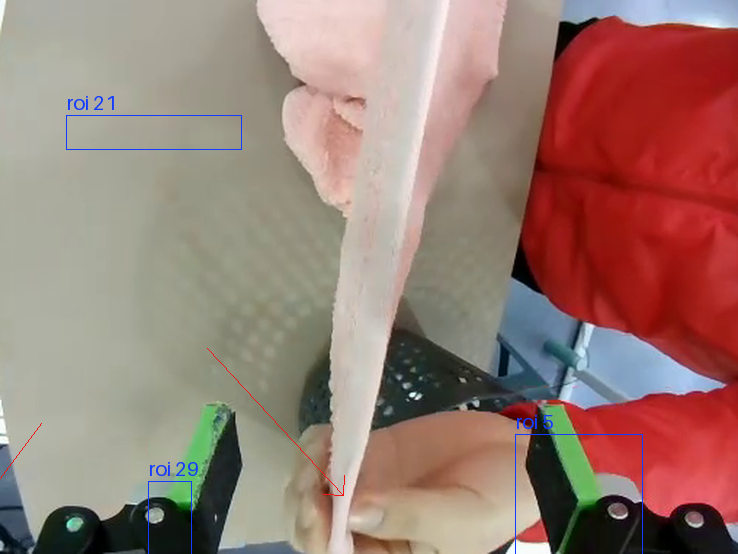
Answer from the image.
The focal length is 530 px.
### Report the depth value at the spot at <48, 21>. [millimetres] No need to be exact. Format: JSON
{"answer_mm": 373}

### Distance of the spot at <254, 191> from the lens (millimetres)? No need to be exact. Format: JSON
{"answer_mm": 498}

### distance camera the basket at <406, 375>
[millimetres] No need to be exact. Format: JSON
{"answer_mm": 469}

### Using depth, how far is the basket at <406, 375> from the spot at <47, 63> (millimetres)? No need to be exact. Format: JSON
{"answer_mm": 438}

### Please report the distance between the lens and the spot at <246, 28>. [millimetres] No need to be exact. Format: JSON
{"answer_mm": 446}

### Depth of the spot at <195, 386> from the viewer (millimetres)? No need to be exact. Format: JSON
{"answer_mm": 535}

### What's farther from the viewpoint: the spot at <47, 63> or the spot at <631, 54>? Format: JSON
{"answer": "spot at <631, 54>"}

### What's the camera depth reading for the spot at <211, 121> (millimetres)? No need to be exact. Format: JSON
{"answer_mm": 462}

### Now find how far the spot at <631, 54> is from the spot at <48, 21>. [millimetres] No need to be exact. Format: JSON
{"answer_mm": 602}

